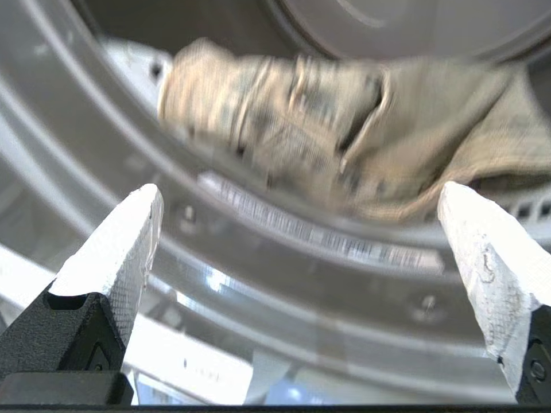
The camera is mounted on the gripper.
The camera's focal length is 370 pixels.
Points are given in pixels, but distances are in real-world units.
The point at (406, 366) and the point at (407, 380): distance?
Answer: 0.8 centimeters
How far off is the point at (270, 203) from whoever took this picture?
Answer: 22.2 centimeters
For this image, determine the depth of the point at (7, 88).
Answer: 20.3 centimeters
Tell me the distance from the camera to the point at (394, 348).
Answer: 22.3 centimeters
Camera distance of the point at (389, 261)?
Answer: 21.3 centimeters
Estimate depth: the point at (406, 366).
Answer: 22.1 centimeters
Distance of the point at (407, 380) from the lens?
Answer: 22.0 centimeters
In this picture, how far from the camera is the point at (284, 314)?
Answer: 23.5 centimeters
